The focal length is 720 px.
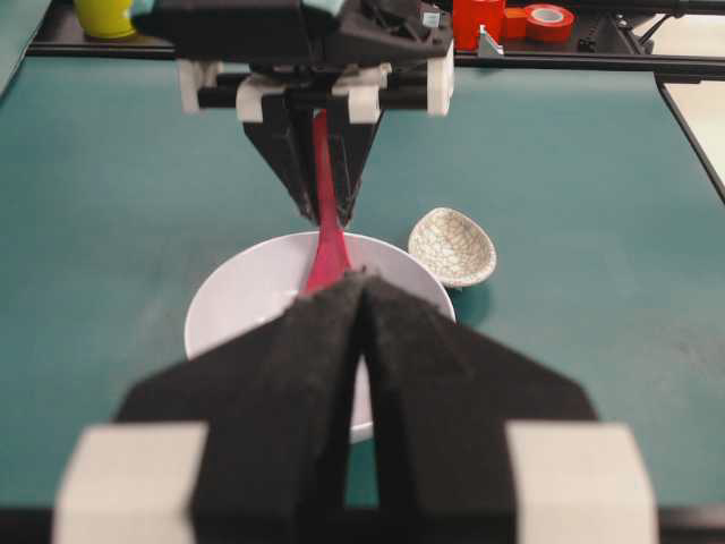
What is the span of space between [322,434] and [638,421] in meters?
0.386

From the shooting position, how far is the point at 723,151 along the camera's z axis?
25.90 inches

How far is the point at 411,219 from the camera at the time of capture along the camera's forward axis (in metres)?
0.539

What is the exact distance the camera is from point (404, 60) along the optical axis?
0.990 ft

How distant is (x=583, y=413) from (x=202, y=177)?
0.532 metres

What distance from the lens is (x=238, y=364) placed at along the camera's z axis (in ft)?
0.253

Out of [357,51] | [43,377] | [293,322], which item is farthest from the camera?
[43,377]

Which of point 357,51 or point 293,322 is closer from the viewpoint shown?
point 293,322

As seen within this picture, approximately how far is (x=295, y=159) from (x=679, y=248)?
32.7 centimetres

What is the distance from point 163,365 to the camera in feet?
1.417

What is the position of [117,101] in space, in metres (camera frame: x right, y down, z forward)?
(-0.212, -0.151, 0.655)

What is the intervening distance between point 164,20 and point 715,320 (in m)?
0.388

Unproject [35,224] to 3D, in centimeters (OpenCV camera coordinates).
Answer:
(-22.8, -3.1, 52.3)

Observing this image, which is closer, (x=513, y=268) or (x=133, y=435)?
(x=133, y=435)

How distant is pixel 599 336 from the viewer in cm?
45.7

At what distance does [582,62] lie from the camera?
715 millimetres

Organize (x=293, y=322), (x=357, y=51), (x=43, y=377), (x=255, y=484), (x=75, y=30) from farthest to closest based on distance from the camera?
(x=75, y=30) → (x=43, y=377) → (x=357, y=51) → (x=293, y=322) → (x=255, y=484)

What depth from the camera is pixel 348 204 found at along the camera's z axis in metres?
0.352

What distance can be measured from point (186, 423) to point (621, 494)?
0.123 ft

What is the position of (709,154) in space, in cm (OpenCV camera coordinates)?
(32.5, -10.2, 64.8)

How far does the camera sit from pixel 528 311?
1.545 feet

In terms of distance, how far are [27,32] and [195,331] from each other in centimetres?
47.6

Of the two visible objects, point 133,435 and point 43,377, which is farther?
point 43,377
